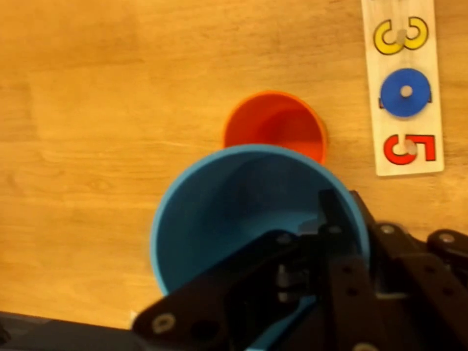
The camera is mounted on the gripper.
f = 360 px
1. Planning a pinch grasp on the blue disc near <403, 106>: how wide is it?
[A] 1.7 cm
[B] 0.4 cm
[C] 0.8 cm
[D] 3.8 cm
D
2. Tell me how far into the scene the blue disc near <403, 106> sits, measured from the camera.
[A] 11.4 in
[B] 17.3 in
A
